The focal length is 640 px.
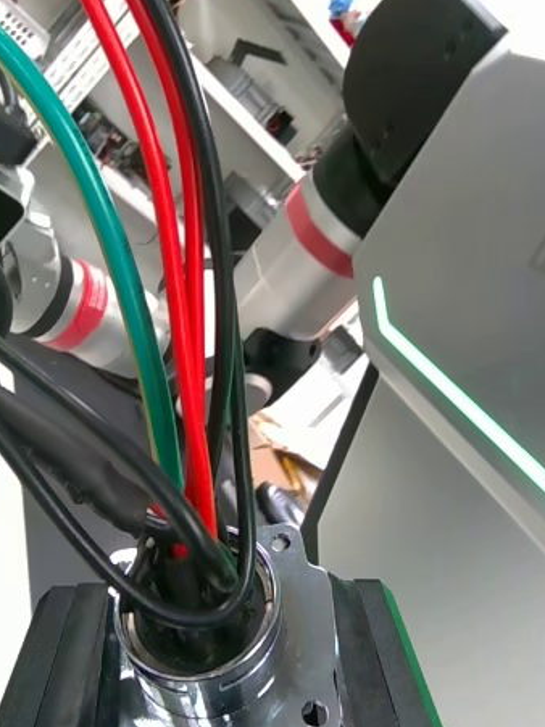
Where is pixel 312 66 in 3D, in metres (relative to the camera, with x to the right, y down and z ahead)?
(0.191, -1.435, 2.968)

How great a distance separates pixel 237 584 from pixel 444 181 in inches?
7.69

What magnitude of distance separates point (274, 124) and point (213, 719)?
2.930 m

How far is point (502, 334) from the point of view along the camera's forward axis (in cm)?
20.7

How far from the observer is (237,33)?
8.999 ft

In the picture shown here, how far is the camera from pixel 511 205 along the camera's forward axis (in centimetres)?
21.3

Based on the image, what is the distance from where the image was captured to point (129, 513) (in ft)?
0.315

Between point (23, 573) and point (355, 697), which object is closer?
point (355, 697)

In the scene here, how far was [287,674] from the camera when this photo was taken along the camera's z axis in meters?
0.100

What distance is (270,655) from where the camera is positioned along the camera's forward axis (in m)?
0.097

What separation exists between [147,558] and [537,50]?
0.714ft

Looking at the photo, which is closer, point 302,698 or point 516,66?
point 302,698

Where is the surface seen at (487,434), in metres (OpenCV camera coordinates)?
(0.067, 0.022, 0.204)

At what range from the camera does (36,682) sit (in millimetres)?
91

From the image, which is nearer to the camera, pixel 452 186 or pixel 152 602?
pixel 152 602

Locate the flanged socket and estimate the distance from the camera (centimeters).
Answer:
(218,672), 9.3 centimeters

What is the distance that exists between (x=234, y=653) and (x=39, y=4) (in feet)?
9.431

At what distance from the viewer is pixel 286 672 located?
100 millimetres
